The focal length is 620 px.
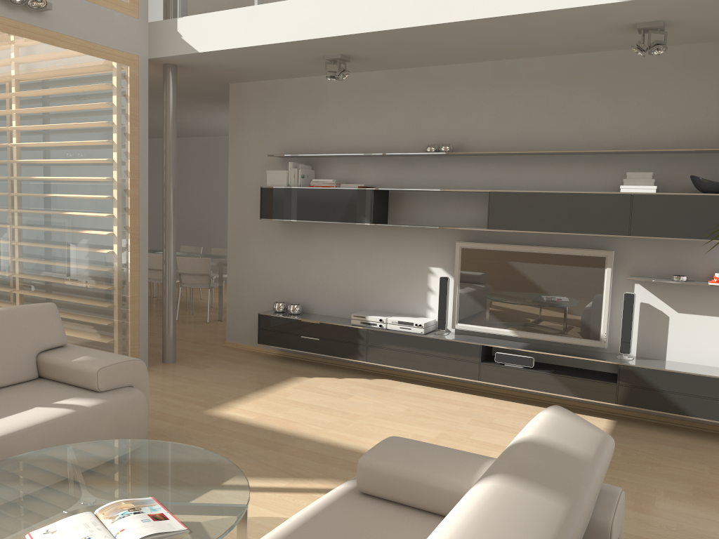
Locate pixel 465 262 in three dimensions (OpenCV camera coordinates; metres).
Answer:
(0.88, -0.05, 5.13)

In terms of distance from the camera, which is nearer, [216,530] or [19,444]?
[216,530]

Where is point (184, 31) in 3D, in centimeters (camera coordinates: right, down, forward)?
(-144, -195, 511)

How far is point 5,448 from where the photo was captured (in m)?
2.83

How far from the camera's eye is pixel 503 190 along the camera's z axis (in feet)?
15.5

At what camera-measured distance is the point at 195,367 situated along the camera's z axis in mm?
5654

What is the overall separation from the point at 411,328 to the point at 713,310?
2.22 m

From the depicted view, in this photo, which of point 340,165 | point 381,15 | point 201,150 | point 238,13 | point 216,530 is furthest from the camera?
point 201,150

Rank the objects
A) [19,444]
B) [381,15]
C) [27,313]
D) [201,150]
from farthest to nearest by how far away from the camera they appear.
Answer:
1. [201,150]
2. [381,15]
3. [27,313]
4. [19,444]

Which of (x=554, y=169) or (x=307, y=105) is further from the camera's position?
(x=307, y=105)

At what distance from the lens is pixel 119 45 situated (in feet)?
16.6

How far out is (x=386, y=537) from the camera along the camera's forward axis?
2026 mm

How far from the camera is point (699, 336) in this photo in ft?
14.5

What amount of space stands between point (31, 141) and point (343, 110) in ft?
8.47

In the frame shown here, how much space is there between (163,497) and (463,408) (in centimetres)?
284

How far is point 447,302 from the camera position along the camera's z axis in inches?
205

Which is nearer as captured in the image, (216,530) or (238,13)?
(216,530)

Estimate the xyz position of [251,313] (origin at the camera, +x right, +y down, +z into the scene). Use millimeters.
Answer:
(-1112, 450, 6380)

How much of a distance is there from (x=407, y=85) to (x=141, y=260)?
2767mm

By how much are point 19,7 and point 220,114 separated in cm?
426

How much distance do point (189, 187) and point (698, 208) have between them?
31.0 ft

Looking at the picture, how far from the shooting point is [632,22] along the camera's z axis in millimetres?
3894

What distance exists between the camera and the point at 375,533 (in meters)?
2.05
